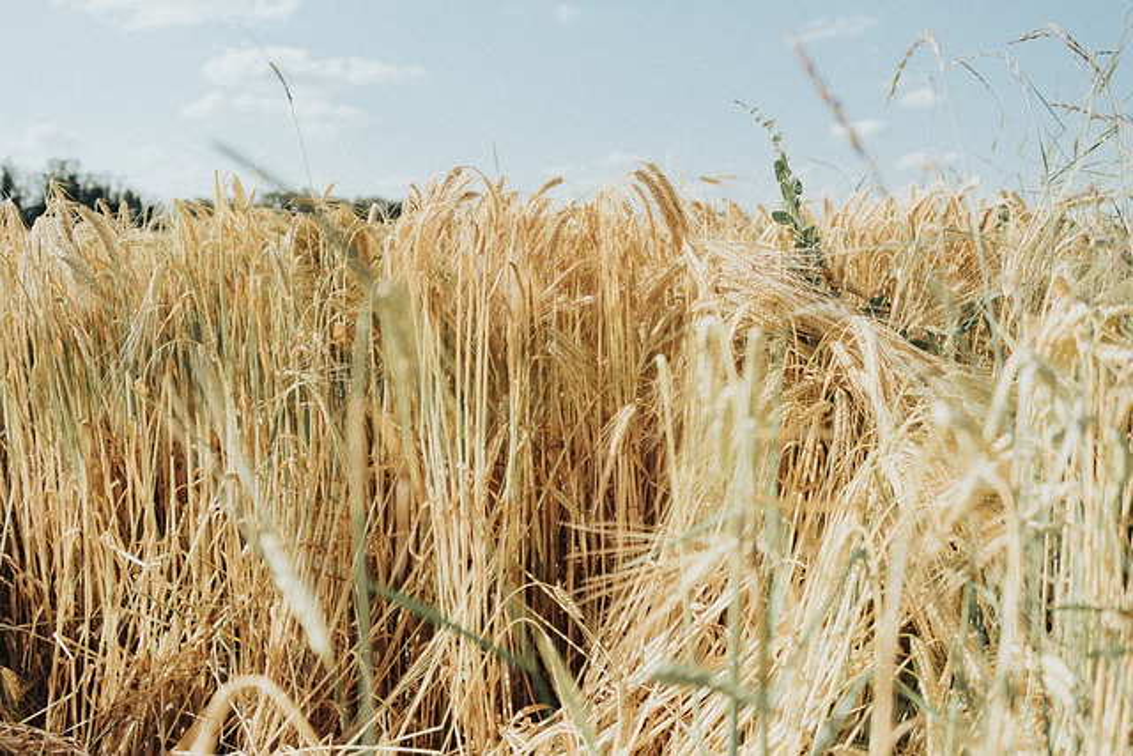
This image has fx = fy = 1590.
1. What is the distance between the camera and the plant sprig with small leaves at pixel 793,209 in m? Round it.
~2.3m
